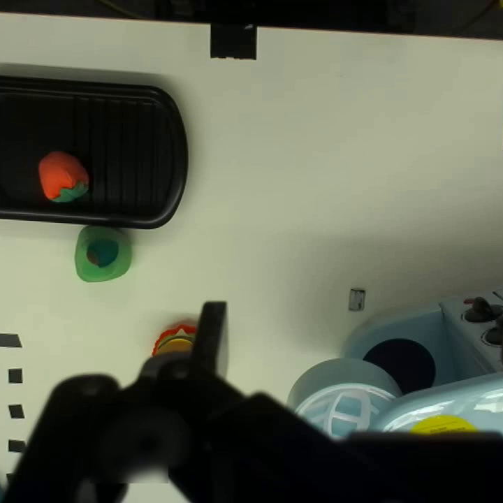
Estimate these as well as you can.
Which object is physically narrower, the orange plushie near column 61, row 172 or the black plate near column 111, row 123? Answer in JSON. Answer: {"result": "orange plushie"}
Along the camera's axes, how far is it from the black plate near column 111, row 123 to the orange plushie near column 61, row 172 in each of left/right, up/down and forward/back? Use m. Use signs: + is right and down and forward. Answer in JSON. Answer: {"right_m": -0.045, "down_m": 0.058, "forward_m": -0.024}
